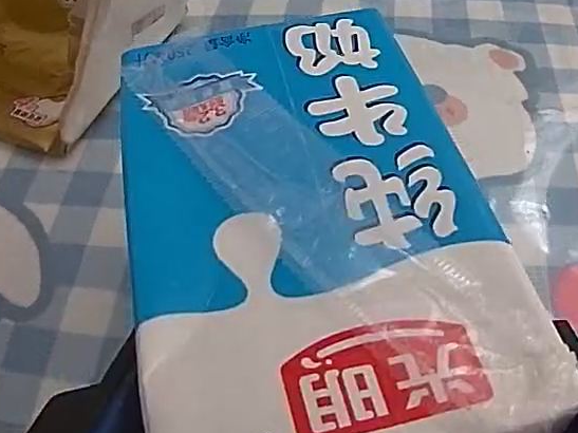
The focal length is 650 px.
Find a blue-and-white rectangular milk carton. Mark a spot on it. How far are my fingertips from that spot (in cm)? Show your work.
Where the fingertips would meet: at (365, 350), depth ≈ 12.9 cm
Blue-and-white rectangular milk carton: at (313, 223), depth ≈ 11.0 cm
Forward = object depth − fingertip depth = 11.0 − 12.9 = -1.9 cm
Right of the fingertips ≈ -0.9 cm
Down from the fingertips ≈ -2.8 cm
Distance = √(forward² + right² + down²) = √((-1.9)² + (-0.9)² + (-2.8)²) = 3.5 cm
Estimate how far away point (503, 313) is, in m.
0.098
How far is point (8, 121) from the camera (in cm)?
21.2
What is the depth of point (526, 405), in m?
0.088
